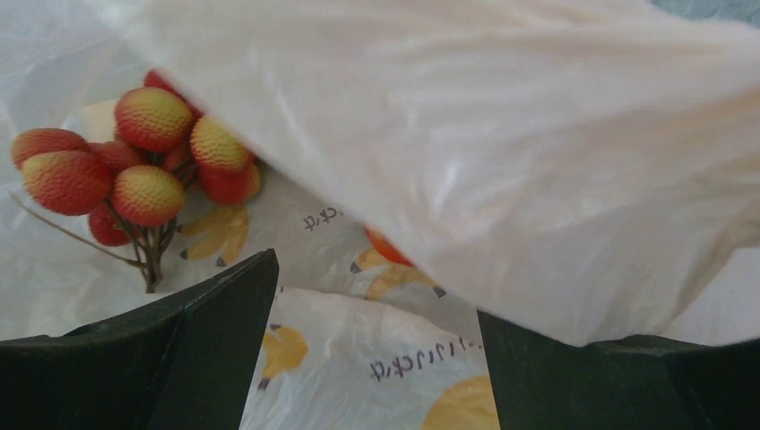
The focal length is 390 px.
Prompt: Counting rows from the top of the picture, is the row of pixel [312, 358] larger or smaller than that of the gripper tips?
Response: Larger.

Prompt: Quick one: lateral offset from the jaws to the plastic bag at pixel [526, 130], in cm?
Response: Right 8.4cm.

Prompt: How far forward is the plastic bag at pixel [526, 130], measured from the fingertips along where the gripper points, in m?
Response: 0.096m.

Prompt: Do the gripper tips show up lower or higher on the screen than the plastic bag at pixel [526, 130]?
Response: Lower.

